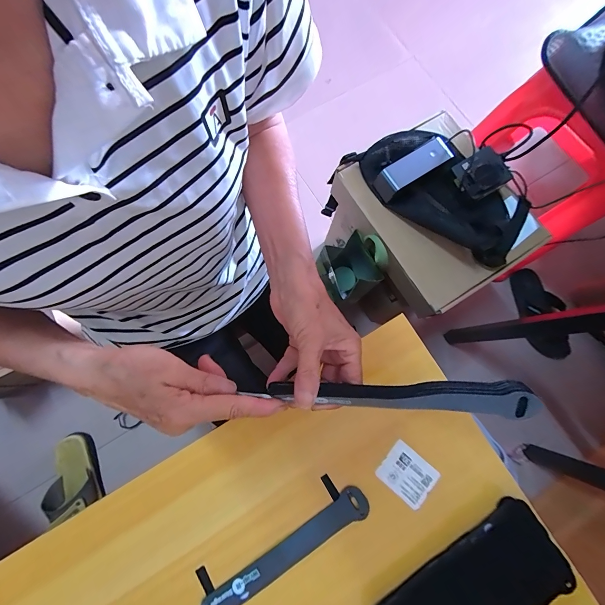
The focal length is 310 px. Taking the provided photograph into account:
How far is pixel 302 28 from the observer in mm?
234

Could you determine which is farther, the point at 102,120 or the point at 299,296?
the point at 299,296

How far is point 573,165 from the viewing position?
3.189 feet

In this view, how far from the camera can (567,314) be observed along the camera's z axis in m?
0.536

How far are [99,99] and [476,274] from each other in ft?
1.968

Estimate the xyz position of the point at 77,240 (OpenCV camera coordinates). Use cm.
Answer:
(-15.0, -4.1, 19.7)

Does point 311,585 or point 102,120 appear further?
point 311,585

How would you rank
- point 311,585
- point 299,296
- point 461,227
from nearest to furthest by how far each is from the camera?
point 299,296, point 311,585, point 461,227

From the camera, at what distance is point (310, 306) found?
257 mm

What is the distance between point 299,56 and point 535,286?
3.209ft

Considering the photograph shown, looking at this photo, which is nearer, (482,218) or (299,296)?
(299,296)

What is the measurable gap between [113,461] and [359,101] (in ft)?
5.483

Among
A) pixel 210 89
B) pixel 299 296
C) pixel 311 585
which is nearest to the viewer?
pixel 210 89

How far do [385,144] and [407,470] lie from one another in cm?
52.5

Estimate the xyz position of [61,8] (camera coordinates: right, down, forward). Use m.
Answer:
(-0.097, -0.118, 0.115)

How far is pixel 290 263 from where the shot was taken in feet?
0.886

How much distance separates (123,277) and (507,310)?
3.504 feet

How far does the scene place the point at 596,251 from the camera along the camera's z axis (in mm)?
871

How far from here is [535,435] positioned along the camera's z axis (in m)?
0.889

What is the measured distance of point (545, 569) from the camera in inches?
13.55

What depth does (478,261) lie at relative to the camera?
0.578m

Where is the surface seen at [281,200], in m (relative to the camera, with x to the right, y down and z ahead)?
(-0.021, -0.101, 0.300)

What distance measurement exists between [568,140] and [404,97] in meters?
0.639
